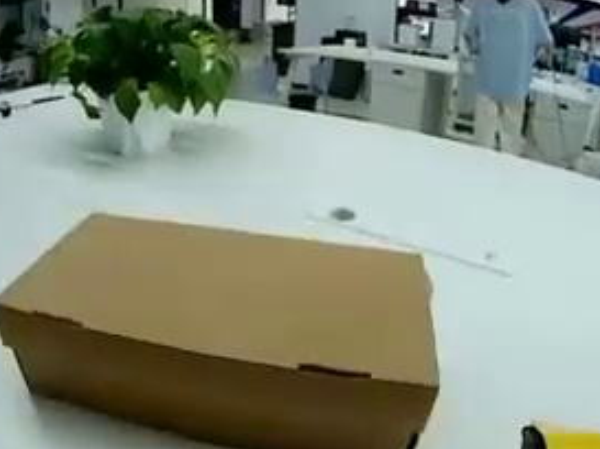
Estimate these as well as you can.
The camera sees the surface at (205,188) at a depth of 72 cm.
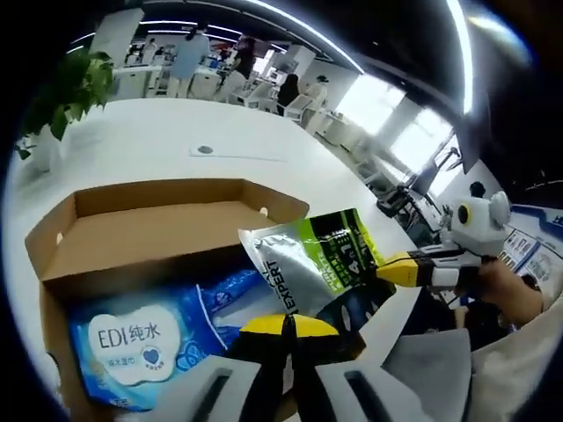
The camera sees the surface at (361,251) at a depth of 20 cm.
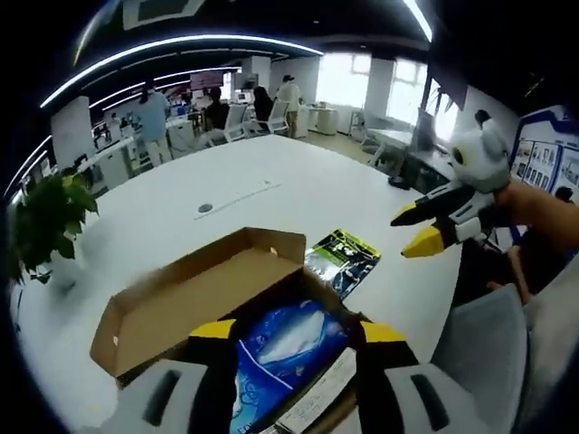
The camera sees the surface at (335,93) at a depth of 376 cm.
